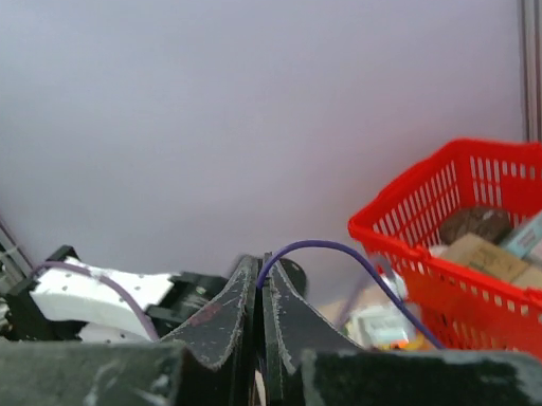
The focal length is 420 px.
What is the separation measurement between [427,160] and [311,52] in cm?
28.1

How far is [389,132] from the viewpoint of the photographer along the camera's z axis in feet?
2.585

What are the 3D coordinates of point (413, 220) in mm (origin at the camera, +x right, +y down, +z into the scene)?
(258, 32, 749)

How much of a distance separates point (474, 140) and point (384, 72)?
20.7 cm

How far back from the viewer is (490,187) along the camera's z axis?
2.510 ft

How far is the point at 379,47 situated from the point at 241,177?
33.2 centimetres

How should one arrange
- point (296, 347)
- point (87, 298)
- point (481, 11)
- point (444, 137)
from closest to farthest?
point (296, 347)
point (87, 298)
point (481, 11)
point (444, 137)

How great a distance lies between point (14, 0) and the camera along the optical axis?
1.922 ft

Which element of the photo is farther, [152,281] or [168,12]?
[168,12]

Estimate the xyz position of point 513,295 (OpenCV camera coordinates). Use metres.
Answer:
(0.270, 0.103, 0.454)

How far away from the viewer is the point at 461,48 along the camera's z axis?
747mm

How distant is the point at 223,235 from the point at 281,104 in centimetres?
27.2

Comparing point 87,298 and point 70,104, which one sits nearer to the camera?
point 87,298

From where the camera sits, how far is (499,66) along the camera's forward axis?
0.777 meters

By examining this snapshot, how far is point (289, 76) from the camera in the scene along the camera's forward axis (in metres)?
0.706

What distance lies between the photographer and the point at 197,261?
0.822 m

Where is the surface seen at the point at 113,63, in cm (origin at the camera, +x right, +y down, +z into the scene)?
(-24.4, -21.6, 64.4)

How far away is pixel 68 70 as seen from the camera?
635 mm

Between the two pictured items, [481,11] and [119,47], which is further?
[481,11]

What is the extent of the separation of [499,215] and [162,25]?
639mm

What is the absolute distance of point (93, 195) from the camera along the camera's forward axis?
0.725m

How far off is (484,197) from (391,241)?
311 mm

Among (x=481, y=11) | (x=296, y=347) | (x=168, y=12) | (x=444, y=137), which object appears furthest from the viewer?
(x=444, y=137)
